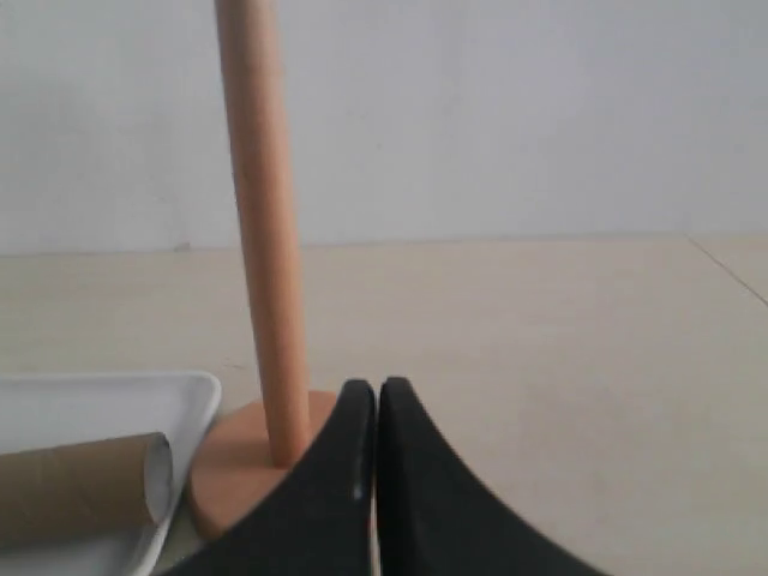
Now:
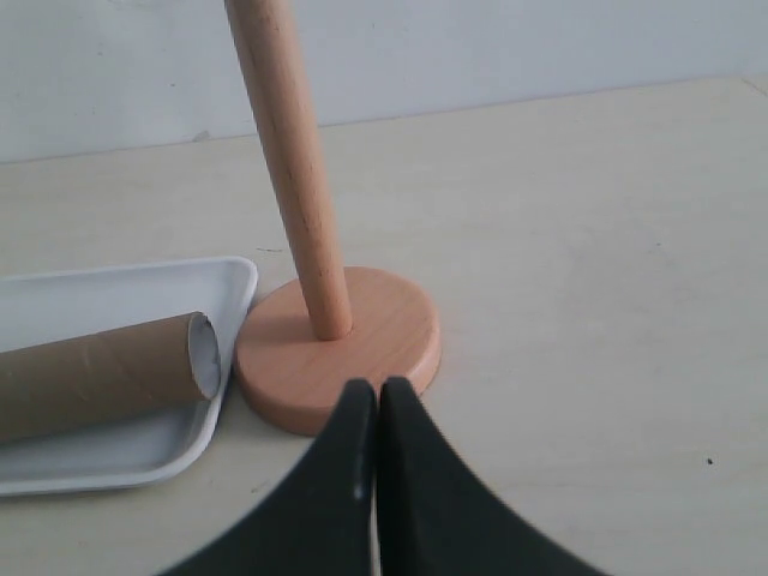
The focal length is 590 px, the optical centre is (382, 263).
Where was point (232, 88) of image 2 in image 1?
[216, 205]
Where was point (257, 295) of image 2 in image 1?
[218, 414]
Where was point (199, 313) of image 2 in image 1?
[159, 434]
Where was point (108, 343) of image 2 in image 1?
[63, 460]
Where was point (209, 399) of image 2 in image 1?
[156, 523]
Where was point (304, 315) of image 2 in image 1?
[263, 437]
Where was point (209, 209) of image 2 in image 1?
[179, 320]
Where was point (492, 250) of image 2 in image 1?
[451, 381]
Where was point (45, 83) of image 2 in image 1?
[35, 187]
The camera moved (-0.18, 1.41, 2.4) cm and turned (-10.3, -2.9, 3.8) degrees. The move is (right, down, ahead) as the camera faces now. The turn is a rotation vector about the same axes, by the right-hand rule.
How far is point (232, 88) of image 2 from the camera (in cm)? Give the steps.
Match in image 1: (216, 205)
Lens distortion: small
With the camera's turn undone = (216, 205) rotated by (10.3, 2.9, -3.8) degrees = (236, 107)
Parallax in y = 107 - 88 = 19 px
Pixels from centre = 107 - 263 = -156 px
Depth = (focal length * move down - pixels from centre * move ahead) / parallax = (590 * 1.41 - (-156) * 2.4) / 19 = (831.9 - (-374.4)) / 19 = 1206.3 / 19 = 63.5 cm
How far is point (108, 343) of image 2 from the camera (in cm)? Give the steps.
Match in image 1: (63, 460)
Lens distortion: small
With the camera's turn undone = (63, 460) rotated by (10.3, 2.9, -3.8) degrees = (123, 362)
Parallax in y = 362 - 343 = 19 px
Pixels from centre = 362 - 263 = 99 px
Depth = (focal length * move down - pixels from centre * move ahead) / parallax = (590 * 1.41 - 99 * 2.4) / 19 = (831.9 - 237.6) / 19 = 594.3 / 19 = 31.3 cm
